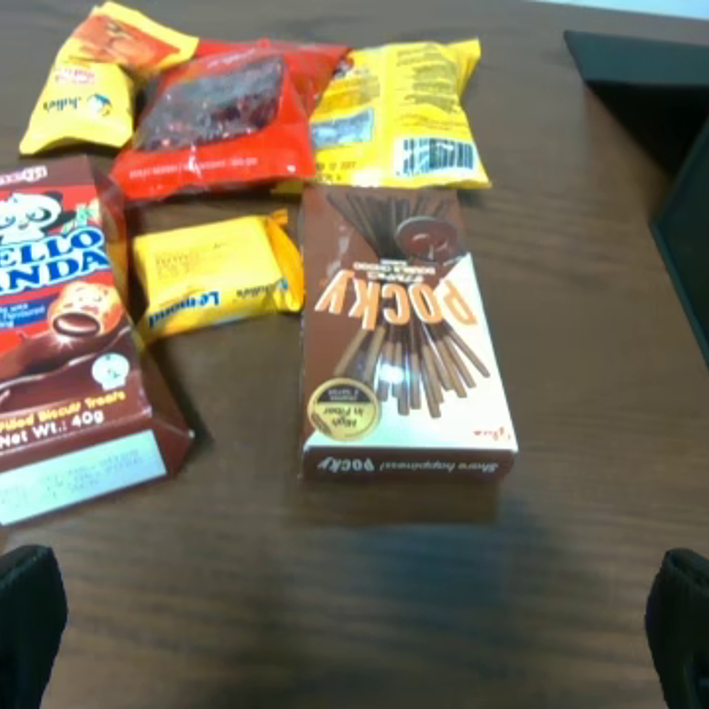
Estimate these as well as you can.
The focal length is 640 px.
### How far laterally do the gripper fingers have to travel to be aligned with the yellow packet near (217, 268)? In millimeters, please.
left by 55 mm

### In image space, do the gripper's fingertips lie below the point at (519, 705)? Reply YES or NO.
NO

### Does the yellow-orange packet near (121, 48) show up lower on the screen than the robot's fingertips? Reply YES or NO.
NO

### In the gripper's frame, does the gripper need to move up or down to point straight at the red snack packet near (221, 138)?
up

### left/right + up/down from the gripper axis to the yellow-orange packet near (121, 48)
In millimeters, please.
left by 132 mm, up by 70 mm

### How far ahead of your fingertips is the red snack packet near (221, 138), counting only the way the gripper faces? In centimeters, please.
25 cm

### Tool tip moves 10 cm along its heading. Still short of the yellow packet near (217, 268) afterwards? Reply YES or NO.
YES

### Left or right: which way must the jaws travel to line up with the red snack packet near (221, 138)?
left

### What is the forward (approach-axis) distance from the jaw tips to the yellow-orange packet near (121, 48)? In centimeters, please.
33 cm

